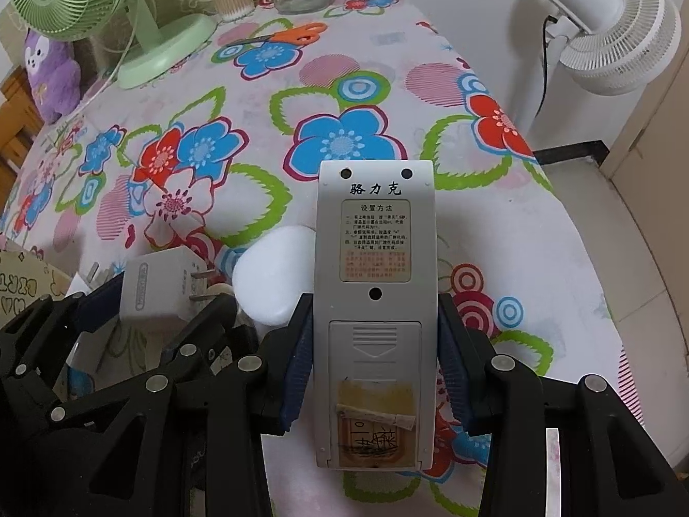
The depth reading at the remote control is 0.11 m.
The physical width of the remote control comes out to 0.04 m.
